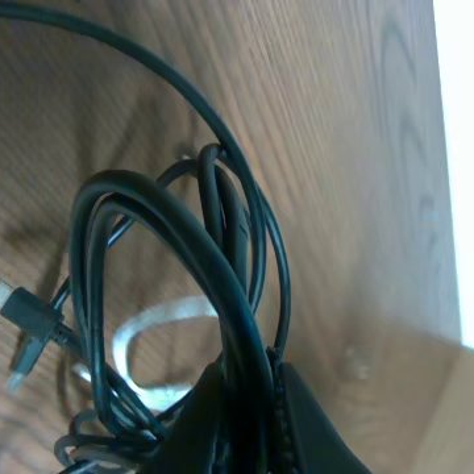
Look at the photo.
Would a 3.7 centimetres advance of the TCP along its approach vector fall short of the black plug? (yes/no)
Yes.
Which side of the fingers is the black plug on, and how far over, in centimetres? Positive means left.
9.9
